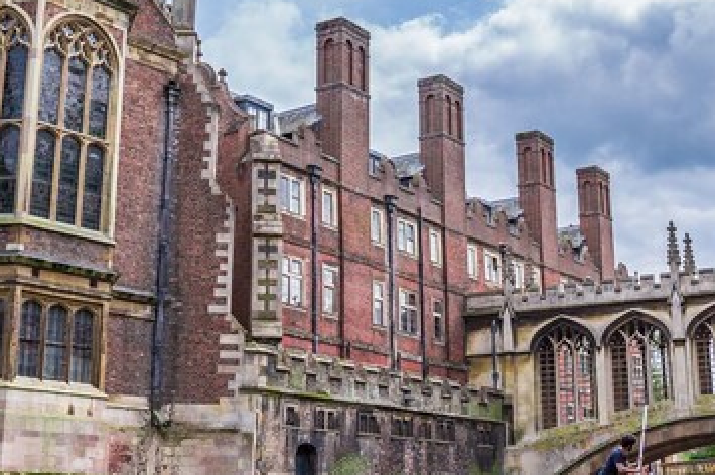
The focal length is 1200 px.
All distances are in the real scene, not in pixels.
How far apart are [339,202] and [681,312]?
41.8 ft

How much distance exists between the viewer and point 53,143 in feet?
86.4

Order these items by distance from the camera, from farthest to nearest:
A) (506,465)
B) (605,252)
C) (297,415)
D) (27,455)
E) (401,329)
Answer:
(605,252), (401,329), (506,465), (297,415), (27,455)

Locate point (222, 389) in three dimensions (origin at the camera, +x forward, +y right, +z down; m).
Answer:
(27.91, -3.06, 3.45)

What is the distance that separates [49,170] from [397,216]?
73.5 ft

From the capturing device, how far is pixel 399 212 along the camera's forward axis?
47.1m

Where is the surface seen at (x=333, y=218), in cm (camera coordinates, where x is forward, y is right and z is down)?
(4349, -86, -71)

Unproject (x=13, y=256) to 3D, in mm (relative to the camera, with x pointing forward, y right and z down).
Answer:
(24770, -6971, 363)

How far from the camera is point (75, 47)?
27151 millimetres

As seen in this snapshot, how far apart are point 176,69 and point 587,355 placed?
65.8 ft

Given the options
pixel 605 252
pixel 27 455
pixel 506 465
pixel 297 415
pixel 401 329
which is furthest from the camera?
pixel 605 252

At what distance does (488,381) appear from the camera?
149 feet

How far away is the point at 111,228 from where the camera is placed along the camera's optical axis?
2725 cm

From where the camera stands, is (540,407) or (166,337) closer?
(166,337)

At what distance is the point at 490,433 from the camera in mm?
39433

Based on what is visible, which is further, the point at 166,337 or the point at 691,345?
the point at 691,345

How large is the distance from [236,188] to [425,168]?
595 inches

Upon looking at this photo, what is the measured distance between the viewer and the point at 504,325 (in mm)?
43643

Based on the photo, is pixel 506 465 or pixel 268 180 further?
pixel 506 465

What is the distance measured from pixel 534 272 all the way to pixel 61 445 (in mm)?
34121

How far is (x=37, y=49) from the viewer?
2625cm

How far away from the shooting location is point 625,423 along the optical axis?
1409 inches

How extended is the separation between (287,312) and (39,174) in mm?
15723
